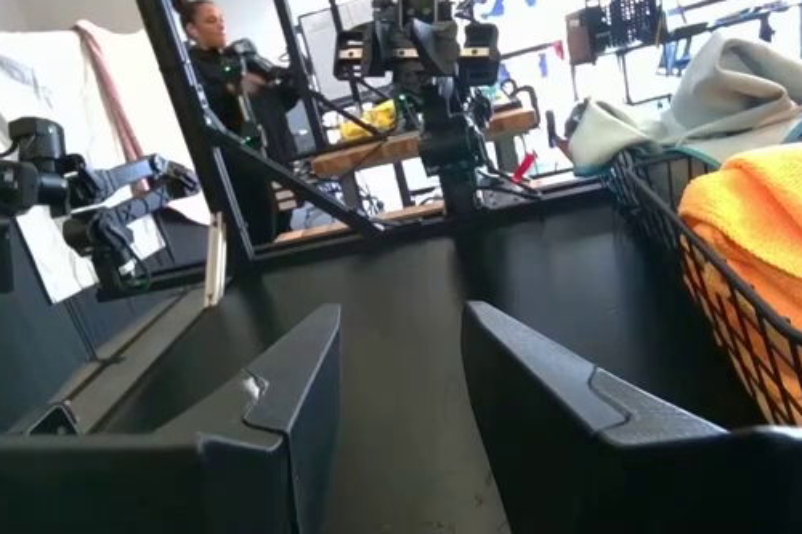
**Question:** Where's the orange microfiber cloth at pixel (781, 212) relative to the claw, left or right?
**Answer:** It's right for the orange microfiber cloth at pixel (781, 212).

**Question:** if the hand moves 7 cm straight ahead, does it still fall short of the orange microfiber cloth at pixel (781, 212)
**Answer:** Yep.

